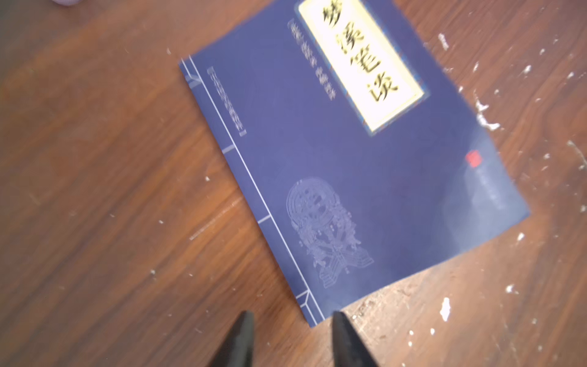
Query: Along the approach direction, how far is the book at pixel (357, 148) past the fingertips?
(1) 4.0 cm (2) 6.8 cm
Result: 2
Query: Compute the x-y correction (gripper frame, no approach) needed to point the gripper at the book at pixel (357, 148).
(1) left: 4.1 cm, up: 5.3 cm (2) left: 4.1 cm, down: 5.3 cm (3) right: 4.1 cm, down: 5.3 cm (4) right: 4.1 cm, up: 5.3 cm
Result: 4
